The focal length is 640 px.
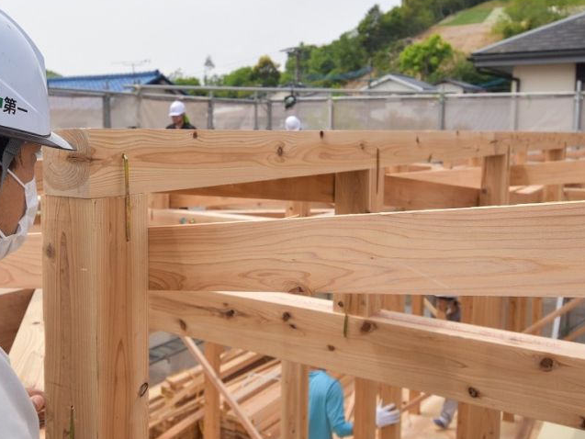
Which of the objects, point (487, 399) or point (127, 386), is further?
point (487, 399)

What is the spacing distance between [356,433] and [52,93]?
8.06 meters

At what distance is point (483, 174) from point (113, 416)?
3394mm

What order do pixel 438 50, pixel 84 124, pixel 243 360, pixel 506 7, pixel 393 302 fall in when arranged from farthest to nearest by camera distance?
pixel 506 7 → pixel 438 50 → pixel 84 124 → pixel 243 360 → pixel 393 302

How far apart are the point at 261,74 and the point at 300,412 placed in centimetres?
6162

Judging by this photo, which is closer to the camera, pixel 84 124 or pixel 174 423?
pixel 174 423

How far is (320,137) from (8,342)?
1677mm

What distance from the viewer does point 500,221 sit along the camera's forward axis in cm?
139

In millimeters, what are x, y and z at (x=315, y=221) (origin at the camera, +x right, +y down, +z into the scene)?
(50, 5, 1516)

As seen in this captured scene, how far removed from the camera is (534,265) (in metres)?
1.38

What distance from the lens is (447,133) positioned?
344cm

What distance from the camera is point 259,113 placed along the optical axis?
18.8 meters

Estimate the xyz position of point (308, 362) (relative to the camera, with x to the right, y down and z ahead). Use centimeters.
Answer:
(5, 56, 256)

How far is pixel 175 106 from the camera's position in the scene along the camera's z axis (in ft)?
41.5

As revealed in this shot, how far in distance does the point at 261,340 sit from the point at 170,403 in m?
4.89

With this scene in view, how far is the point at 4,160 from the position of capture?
1383 millimetres

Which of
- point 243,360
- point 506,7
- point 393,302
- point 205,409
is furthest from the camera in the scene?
point 506,7

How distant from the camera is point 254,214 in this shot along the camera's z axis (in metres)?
5.20

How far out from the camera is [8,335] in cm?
275

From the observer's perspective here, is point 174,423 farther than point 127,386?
Yes

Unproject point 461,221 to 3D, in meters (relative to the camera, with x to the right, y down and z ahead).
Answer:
(0.35, 0.00, 1.41)

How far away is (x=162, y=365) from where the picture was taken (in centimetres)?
967

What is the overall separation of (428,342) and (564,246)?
0.99 m
